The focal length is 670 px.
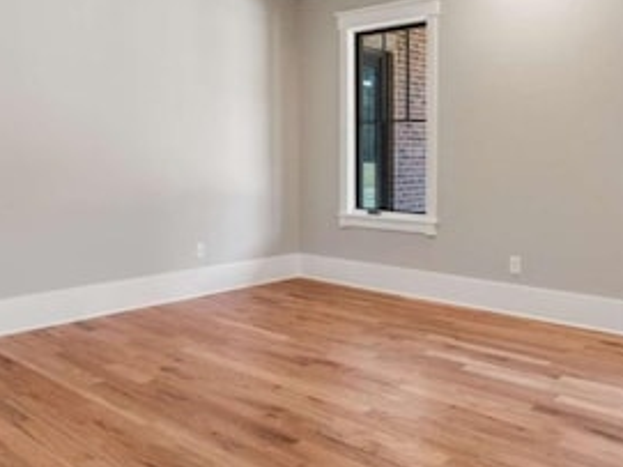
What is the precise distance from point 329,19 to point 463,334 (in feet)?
10.1

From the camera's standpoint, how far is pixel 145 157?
505 centimetres

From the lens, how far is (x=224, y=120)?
562 cm

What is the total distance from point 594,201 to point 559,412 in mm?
1826

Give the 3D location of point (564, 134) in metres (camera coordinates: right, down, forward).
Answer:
(1.73, -0.70, 4.55)

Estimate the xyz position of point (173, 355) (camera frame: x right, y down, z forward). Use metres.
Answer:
(-0.79, 0.67, 3.97)

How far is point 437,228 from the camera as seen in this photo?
5323 mm

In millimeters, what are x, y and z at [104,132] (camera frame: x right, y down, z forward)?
(-1495, -748, 4762)

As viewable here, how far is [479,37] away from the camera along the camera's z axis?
4892mm

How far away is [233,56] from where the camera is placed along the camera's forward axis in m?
5.61

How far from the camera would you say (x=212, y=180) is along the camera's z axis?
5.58 metres

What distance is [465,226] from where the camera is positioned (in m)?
5.14

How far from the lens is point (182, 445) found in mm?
2818

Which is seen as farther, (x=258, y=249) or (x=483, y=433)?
(x=258, y=249)

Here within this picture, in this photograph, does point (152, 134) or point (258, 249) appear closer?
point (152, 134)

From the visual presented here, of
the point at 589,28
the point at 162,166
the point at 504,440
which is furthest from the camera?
the point at 162,166

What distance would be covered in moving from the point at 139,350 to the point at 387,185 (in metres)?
2.80

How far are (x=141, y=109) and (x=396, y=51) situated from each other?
229 cm

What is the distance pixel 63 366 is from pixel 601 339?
126 inches

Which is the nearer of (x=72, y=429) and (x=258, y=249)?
(x=72, y=429)

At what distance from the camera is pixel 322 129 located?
20.0 feet

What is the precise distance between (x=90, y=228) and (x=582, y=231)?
3.38 meters

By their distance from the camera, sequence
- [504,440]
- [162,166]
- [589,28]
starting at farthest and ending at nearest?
[162,166], [589,28], [504,440]
